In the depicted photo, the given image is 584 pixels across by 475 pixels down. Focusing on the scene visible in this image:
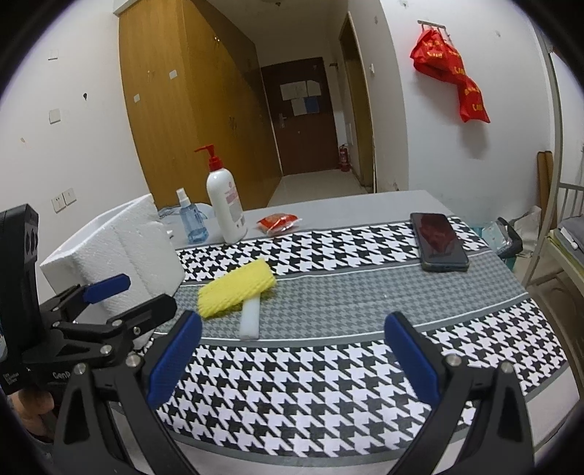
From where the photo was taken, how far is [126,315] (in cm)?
10.4

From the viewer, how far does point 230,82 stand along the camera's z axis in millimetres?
1718

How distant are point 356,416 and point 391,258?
0.227m

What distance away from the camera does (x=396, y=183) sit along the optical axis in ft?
4.678

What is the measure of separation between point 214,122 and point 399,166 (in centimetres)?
137.9

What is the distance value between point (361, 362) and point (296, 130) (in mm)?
3846

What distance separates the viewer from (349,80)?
6.634 ft

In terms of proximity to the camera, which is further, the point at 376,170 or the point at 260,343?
the point at 376,170

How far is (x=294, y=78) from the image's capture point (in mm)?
2890

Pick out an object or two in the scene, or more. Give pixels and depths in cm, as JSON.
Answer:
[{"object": "houndstooth cloth", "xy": [329, 380], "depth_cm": 17.8}, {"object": "dark phone", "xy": [440, 241], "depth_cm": 29.5}, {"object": "white pump bottle", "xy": [223, 205], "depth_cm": 39.4}, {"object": "red packet", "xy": [277, 222], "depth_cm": 42.1}, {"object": "small blue spray bottle", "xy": [190, 223], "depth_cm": 45.4}, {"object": "table", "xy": [347, 214], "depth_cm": 45.2}]

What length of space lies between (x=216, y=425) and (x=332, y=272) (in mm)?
241

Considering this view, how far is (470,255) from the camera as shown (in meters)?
0.266

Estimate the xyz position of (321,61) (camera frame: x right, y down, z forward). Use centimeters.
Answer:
(46.0, -303.1, 267.5)

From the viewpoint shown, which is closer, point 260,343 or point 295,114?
point 260,343

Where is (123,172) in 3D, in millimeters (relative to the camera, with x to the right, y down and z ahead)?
(-1200, -538, 1183)

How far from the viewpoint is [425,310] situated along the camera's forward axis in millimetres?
216

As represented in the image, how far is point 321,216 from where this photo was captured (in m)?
0.467

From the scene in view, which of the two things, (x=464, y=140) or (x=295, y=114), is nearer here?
(x=464, y=140)
